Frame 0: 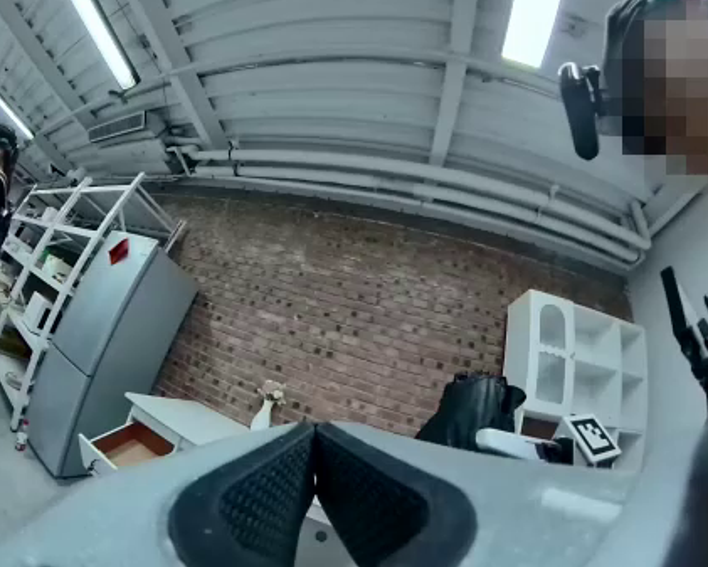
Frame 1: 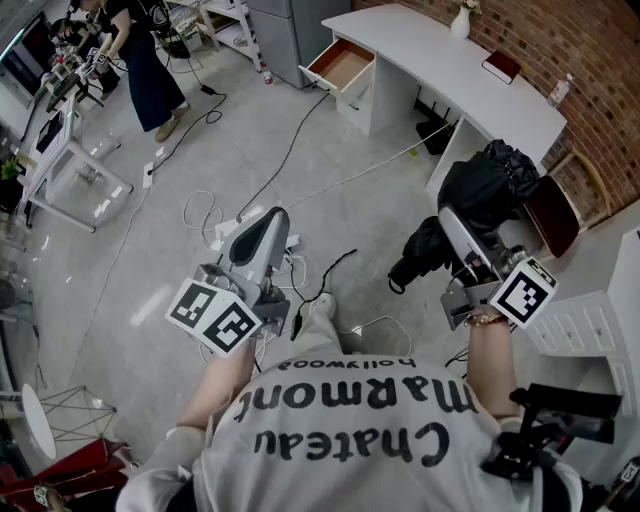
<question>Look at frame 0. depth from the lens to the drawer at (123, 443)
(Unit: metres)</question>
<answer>0.74</answer>
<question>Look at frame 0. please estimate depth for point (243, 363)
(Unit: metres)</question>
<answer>1.46</answer>
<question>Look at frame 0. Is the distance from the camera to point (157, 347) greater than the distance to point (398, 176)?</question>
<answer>no</answer>
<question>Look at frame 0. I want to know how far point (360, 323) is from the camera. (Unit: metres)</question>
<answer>1.60</answer>
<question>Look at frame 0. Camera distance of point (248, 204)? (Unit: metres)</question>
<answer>2.11</answer>
